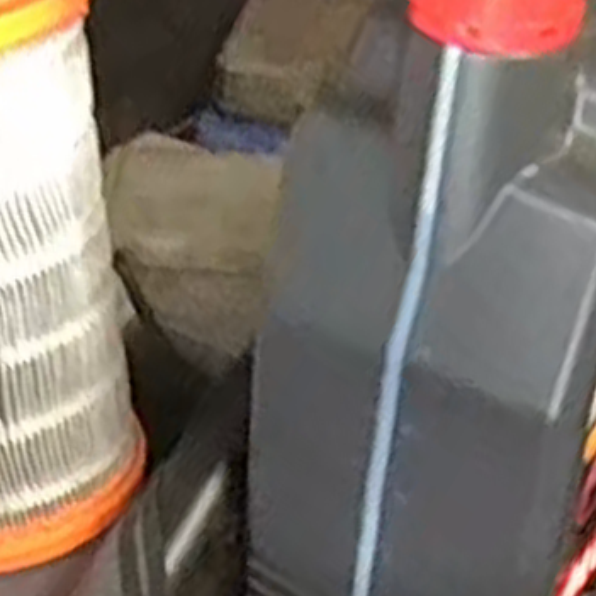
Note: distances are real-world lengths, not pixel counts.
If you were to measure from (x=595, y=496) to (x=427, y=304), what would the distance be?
12.8 cm

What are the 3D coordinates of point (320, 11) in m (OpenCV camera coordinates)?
(0.015, -0.209, 1.008)

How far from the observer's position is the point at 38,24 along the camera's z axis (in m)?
0.537

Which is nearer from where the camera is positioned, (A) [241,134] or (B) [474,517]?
(B) [474,517]

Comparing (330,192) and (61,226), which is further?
(61,226)

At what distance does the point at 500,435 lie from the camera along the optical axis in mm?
491

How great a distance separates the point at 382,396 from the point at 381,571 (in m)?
0.086

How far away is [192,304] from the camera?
2.633 ft

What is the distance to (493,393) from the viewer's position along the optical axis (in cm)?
48.2

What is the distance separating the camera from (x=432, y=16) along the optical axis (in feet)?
1.421

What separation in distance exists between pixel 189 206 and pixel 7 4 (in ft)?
1.061

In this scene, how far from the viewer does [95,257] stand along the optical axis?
611mm

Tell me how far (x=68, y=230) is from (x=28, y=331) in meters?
0.048

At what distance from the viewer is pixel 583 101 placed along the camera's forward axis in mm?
460

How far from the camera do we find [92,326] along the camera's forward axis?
617mm

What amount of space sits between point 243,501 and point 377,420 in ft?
0.345

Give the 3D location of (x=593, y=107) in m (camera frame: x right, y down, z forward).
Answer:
(0.097, -0.062, 0.458)

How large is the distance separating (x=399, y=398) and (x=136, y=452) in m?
0.223

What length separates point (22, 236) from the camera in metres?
0.569

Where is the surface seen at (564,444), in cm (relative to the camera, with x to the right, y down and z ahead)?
(9.6, 5.3, 48.6)

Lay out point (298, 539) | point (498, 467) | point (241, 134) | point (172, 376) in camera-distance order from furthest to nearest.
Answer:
point (241, 134) → point (172, 376) → point (298, 539) → point (498, 467)

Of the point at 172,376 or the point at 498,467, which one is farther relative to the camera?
the point at 172,376

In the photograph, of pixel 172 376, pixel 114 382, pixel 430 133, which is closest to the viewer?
pixel 430 133
